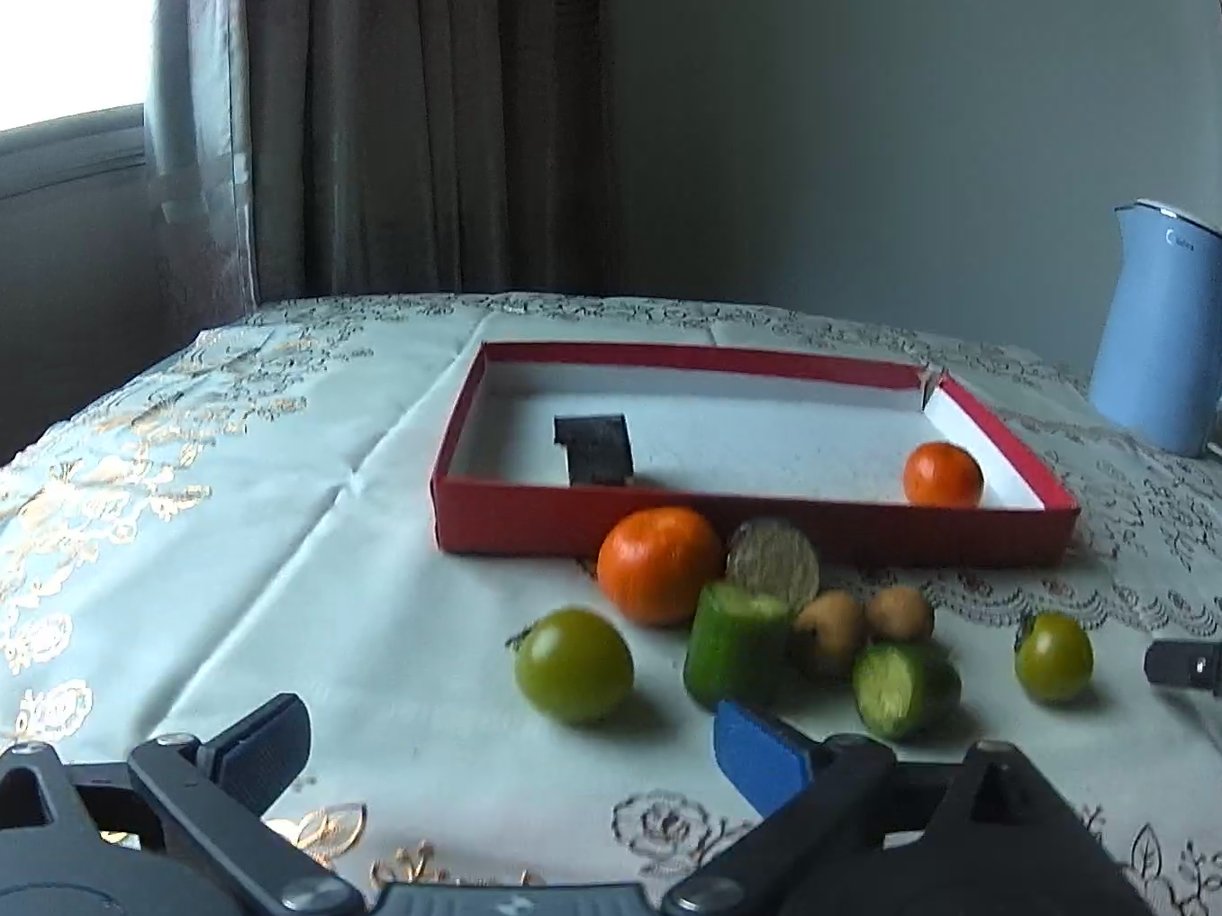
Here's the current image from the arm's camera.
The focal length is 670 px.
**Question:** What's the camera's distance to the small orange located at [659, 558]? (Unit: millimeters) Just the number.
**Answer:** 226

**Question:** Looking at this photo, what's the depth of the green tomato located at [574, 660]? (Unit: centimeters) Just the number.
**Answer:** 19.1

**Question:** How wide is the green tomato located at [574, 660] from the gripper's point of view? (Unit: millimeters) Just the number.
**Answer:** 33

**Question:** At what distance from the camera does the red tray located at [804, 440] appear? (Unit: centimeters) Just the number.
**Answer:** 37.1

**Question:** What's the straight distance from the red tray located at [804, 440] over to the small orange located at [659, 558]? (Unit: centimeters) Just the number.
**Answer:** 20.1

